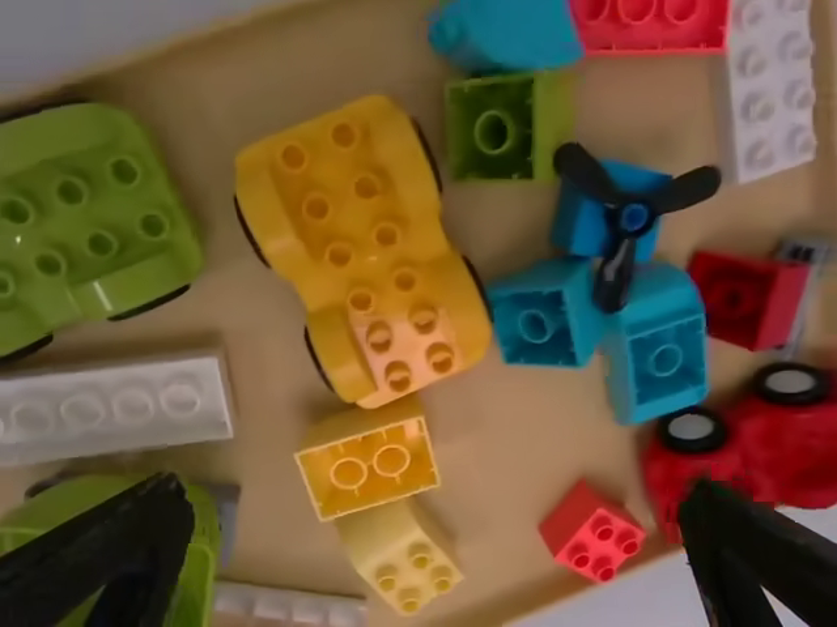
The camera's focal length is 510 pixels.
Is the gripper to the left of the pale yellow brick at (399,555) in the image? No
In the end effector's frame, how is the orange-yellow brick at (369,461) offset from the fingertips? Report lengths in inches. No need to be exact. Left by 1in, down by 2in and forward by 3in
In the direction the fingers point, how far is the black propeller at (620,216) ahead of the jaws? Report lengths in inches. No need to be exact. 4in
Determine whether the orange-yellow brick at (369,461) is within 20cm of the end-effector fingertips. Yes
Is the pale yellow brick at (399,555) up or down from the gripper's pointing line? Down
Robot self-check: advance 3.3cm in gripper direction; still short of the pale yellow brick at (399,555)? Yes
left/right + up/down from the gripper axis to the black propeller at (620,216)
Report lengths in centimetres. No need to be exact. Right by 6cm and up by 3cm
